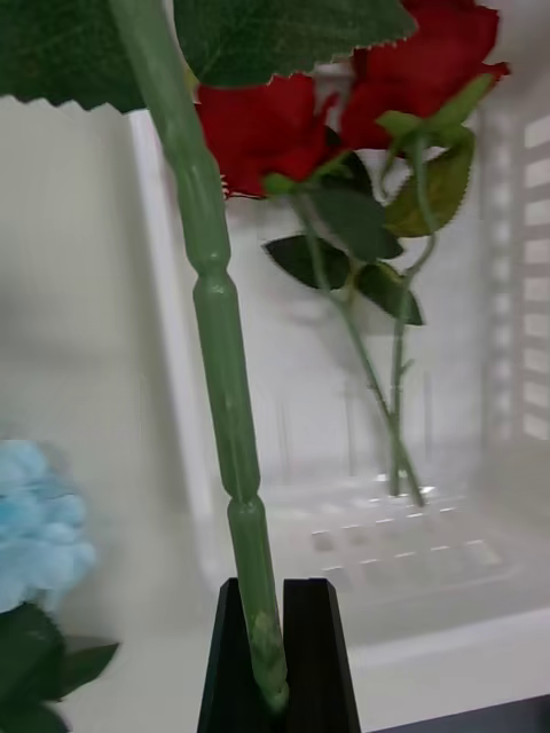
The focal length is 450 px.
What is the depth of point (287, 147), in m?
0.234
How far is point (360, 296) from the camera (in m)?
0.313
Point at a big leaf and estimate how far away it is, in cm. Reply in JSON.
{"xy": [292, 255], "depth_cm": 29.8}
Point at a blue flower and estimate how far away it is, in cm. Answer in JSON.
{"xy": [42, 543], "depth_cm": 28.4}
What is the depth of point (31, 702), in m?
0.314
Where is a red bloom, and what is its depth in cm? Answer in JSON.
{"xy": [447, 47], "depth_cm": 22.5}
